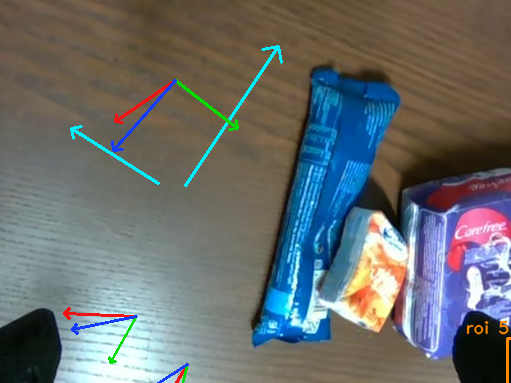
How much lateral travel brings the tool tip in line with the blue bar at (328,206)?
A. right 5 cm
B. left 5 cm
A
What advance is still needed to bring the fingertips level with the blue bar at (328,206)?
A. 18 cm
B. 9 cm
A
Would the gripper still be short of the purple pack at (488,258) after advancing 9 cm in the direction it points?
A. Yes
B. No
A
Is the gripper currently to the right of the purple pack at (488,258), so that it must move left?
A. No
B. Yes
A
